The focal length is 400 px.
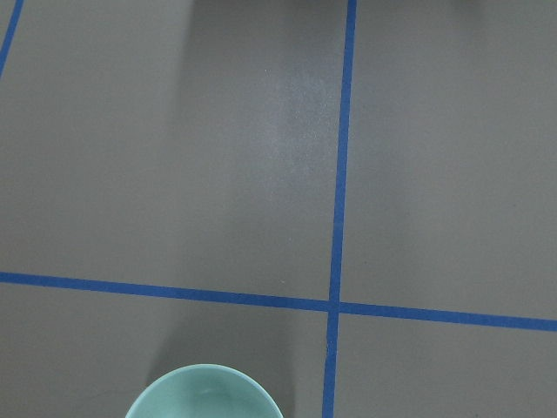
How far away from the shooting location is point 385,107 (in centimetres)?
43.1

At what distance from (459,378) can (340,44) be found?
1.189 ft

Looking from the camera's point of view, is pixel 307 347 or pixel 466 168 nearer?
pixel 307 347

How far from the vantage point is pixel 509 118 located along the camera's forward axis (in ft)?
1.384

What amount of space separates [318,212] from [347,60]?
0.585ft

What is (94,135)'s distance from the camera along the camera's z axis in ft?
1.437

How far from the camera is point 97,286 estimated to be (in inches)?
15.63

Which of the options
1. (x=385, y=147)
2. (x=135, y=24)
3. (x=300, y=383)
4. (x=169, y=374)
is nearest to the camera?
(x=169, y=374)

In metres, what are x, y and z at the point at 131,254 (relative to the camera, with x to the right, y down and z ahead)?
(-0.148, 0.047, 0.403)

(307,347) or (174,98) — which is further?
(174,98)

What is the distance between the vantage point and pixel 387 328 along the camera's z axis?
375 millimetres

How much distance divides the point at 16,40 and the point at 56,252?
0.266 metres

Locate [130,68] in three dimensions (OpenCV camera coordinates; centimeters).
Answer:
(-16.8, -15.9, 45.7)

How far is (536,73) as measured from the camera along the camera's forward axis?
17.07 inches

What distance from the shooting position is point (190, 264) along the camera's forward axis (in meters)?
0.399

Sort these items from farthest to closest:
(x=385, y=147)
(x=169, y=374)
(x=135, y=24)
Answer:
(x=135, y=24) > (x=385, y=147) > (x=169, y=374)

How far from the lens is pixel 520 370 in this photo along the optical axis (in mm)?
361

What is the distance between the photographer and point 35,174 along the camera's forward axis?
1.409 feet

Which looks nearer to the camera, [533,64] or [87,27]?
[533,64]

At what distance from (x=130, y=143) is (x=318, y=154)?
0.665 feet

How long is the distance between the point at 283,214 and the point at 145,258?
14.4cm

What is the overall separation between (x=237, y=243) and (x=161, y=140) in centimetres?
14.1

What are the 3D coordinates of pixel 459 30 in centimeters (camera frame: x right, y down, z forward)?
(20.4, -19.9, 45.1)
